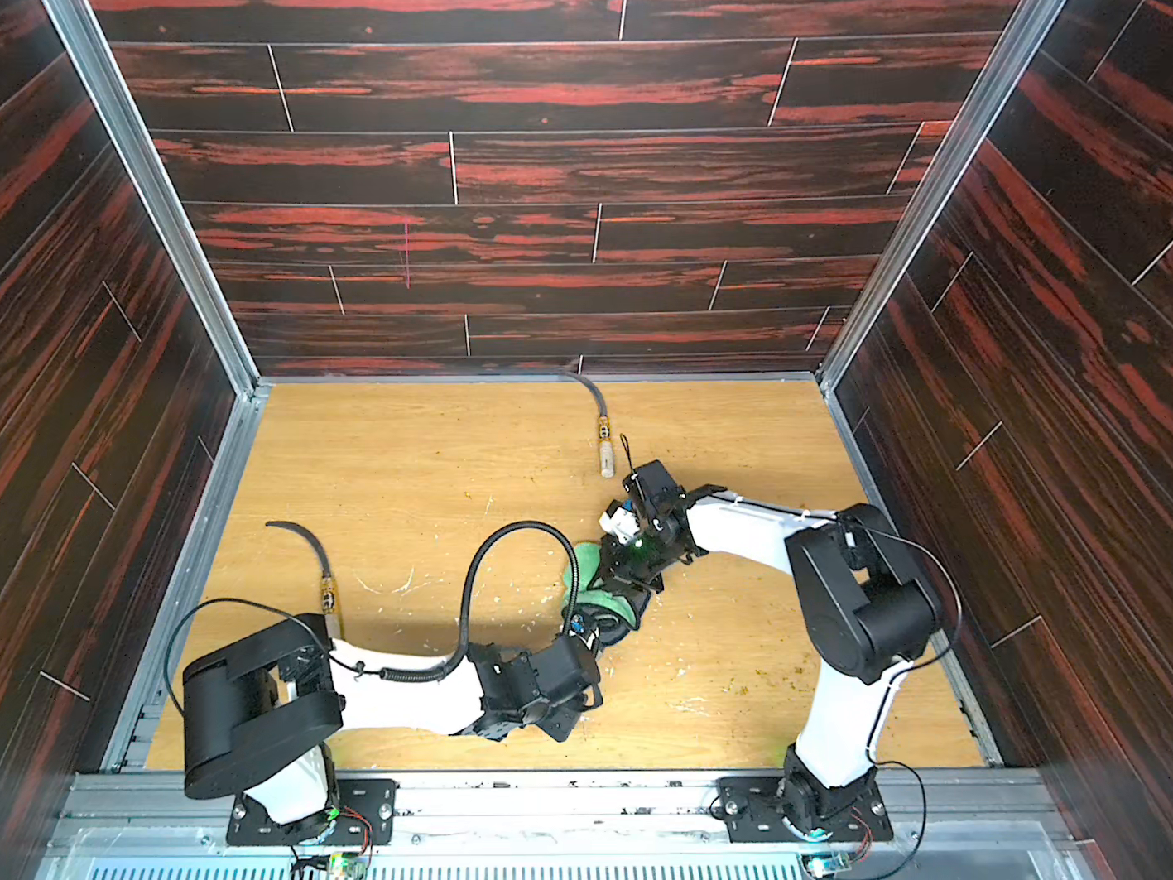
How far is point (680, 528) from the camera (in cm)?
73.1
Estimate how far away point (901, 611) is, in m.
0.510
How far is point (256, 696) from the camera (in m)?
0.478
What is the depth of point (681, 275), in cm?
105.4
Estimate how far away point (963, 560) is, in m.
0.877
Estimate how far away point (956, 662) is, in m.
0.918
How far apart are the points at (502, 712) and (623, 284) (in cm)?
75.1
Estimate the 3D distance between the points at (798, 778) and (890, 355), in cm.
74.5
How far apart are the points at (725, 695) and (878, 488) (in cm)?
53.4
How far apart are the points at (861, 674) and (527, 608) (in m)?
0.502
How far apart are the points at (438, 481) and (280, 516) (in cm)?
27.2
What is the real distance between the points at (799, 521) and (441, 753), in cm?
54.4
